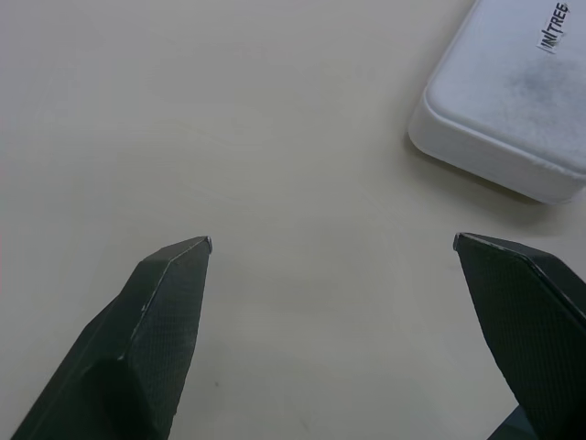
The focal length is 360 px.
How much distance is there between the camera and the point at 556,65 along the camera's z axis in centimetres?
15.3

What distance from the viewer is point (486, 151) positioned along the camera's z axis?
0.480 feet

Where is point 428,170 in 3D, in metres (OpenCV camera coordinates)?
(0.063, -0.024, 0.167)

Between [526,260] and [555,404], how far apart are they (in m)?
0.026

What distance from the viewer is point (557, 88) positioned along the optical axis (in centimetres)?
14.8

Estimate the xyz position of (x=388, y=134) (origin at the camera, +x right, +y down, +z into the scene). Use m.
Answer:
(0.046, -0.042, 0.174)

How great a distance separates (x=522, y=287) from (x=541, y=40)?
142mm

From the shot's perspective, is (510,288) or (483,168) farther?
(483,168)

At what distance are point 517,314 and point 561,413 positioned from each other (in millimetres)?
18

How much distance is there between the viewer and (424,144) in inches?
6.26

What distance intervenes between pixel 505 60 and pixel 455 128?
0.136ft

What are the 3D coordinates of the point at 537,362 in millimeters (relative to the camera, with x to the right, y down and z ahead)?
(46, 27, 67)

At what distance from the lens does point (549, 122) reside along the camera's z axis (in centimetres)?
14.2

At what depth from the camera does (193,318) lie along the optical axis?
0.084 m

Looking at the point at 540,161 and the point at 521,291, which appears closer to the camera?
the point at 521,291

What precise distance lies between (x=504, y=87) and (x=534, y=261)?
10.9 centimetres

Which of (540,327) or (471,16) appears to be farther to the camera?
(471,16)

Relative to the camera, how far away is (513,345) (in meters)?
0.074

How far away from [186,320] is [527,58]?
6.82 inches

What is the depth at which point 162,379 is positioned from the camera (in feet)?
0.213

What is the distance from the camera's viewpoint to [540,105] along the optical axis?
145 millimetres
